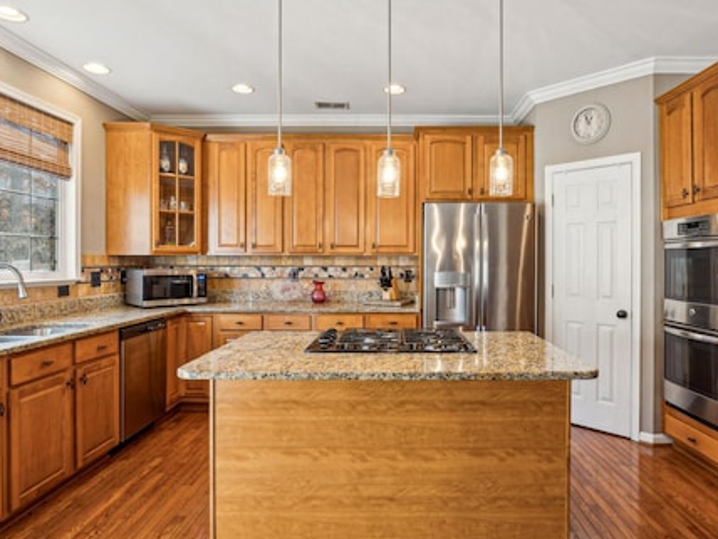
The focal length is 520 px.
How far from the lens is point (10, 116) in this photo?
3.34m

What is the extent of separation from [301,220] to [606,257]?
2.53m

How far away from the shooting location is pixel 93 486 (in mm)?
3082

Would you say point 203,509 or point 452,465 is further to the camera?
point 203,509

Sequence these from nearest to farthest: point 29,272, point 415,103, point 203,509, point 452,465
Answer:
point 452,465 → point 203,509 → point 29,272 → point 415,103

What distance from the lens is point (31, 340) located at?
277cm

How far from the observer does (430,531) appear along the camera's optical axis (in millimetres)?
2146

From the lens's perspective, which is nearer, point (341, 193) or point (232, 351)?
point (232, 351)

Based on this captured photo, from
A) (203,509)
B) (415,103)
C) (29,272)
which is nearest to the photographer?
(203,509)

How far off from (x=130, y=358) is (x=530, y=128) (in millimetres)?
3498

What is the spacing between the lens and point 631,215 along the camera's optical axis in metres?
3.49

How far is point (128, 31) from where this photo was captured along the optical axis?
3.16 m

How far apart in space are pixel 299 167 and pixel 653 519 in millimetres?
3638

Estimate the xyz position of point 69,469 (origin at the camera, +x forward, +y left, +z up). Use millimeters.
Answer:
(3035, 1608, -1115)

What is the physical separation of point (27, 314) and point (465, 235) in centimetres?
307

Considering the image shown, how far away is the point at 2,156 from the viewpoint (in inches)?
130

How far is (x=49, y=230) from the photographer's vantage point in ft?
12.9

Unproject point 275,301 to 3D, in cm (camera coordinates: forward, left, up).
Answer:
(496, 77, -30)

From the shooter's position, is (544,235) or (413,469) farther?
(544,235)

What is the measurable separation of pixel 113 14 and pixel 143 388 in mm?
2422

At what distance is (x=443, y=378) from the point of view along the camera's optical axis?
1.88 meters

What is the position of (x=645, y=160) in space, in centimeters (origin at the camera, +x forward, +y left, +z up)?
(344, -196, 75)

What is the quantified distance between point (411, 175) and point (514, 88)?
1113 millimetres
